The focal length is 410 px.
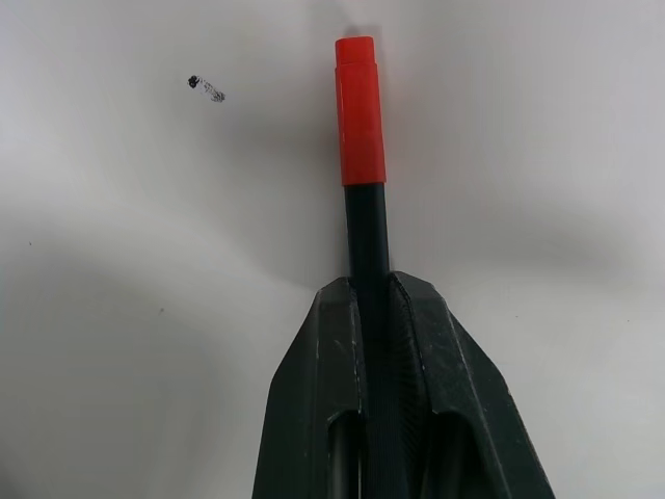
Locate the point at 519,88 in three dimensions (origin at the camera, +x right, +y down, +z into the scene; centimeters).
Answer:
(4.4, -3.9, 9.5)

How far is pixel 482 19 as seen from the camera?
94 mm

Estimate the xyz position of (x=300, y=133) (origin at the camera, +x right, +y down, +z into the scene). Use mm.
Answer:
(-8, -29, 99)

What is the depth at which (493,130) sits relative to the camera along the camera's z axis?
9.6 cm

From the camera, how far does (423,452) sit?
0.062m

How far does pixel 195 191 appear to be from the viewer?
0.336 ft

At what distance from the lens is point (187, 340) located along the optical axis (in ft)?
0.348

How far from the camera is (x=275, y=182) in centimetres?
10.0

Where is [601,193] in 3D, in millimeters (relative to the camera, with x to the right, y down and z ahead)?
(64, -14, 96)

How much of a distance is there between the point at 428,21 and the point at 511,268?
2.43 inches

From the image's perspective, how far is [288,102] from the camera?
3.83 inches

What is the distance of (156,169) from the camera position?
103mm

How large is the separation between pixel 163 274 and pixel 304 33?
0.226ft

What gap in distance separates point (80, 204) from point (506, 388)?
10.6cm

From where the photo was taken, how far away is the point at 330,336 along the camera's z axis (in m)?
0.070

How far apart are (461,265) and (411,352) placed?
0.040 m

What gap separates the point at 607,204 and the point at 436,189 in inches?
1.61
